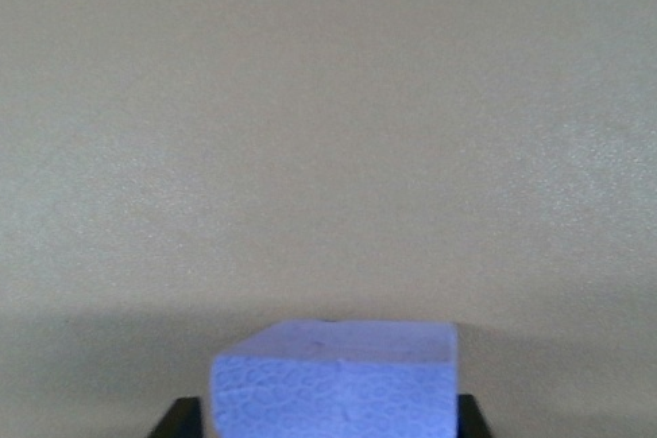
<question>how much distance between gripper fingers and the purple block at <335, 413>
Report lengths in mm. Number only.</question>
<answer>43</answer>
